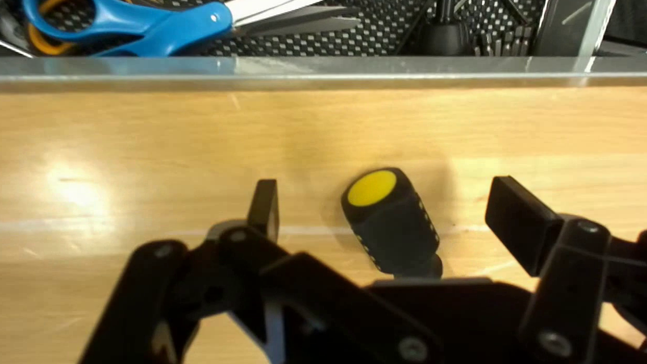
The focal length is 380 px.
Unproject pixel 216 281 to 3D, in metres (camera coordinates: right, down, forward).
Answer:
(-0.028, 0.027, 0.102)

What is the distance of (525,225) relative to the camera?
133mm

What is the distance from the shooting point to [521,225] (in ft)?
0.448

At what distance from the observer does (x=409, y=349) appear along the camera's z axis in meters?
0.066

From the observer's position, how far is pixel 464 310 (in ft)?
0.272

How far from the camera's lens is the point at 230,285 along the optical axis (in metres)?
0.103

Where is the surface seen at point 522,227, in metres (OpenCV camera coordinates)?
(0.071, 0.016, 0.136)

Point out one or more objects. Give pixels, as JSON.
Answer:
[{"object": "screwdriver", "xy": [399, 240]}, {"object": "worktop", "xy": [149, 149]}]

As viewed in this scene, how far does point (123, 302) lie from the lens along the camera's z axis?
85 millimetres

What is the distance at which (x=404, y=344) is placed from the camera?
0.220ft

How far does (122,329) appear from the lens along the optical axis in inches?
3.05
